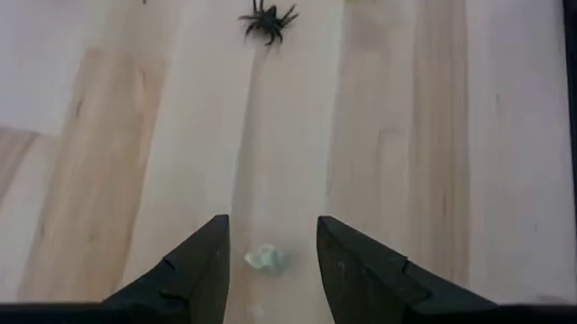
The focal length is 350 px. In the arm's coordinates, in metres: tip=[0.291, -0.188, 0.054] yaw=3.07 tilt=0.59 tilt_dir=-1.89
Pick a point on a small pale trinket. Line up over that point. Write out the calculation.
Small pale trinket: pixel (264, 257)
Going straight down, the gripper lands at: (245, 236)
Offset right in the picture ≈ 0.009 m
Offset up in the picture ≈ -0.009 m
Picture right, in the arm's axes = (cos(yaw), sin(yaw)) = (cos(3.07), sin(3.07)) = (-0.997, 0.072)
Picture up, in the arm's axes = (-sin(yaw), cos(yaw)) = (-0.072, -0.997)
Move = offset right * picture right + offset up * picture up = 0.009 * (-0.997, 0.072) + (-0.009) * (-0.072, -0.997) = (-0.008, 0.010) m
Goal = tip + move = (0.291, -0.188) + (-0.008, 0.010) = (0.283, -0.178) m
Length of the move = sqrt((-0.008)^2 + 0.010^2) = 0.013 m
Lined up before moving (within 0.02 m)? 0.013 < 0.02, so yes
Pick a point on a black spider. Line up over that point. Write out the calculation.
Black spider: pixel (267, 19)
Going straight down, the gripper lands at: (245, 236)
Offset right in the picture ≈ 0.013 m
Offset up in the picture ≈ 0.116 m
Picture right, in the arm's axes = (cos(yaw), sin(yaw)) = (cos(3.07), sin(3.07)) = (-0.997, 0.072)
Picture up, in the arm's axes = (-sin(yaw), cos(yaw)) = (-0.072, -0.997)
Move = offset right * picture right + offset up * picture up = 0.013 * (-0.997, 0.072) + 0.116 * (-0.072, -0.997) = (-0.021, -0.115) m
Goal = tip + move = (0.291, -0.188) + (-0.021, -0.115) = (0.270, -0.303) m
Length of the move = sqrt((-0.021)^2 + (-0.115)^2) = 0.117 m
Lined up before moving (within 0.02 m)? 0.117 >= 0.02, so no
